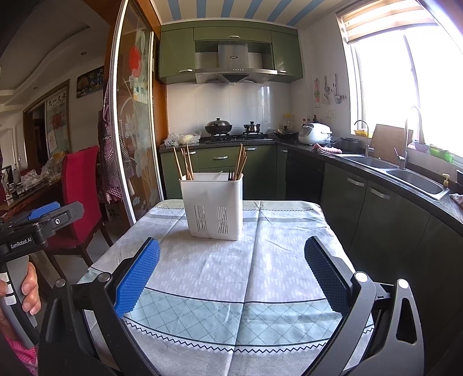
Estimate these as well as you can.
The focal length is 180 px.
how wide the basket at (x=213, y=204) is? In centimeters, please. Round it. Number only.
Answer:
14
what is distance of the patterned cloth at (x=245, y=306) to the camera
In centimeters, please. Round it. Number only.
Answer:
25
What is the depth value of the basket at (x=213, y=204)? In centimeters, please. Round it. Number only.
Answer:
40
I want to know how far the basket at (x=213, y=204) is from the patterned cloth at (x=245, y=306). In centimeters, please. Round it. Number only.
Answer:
23
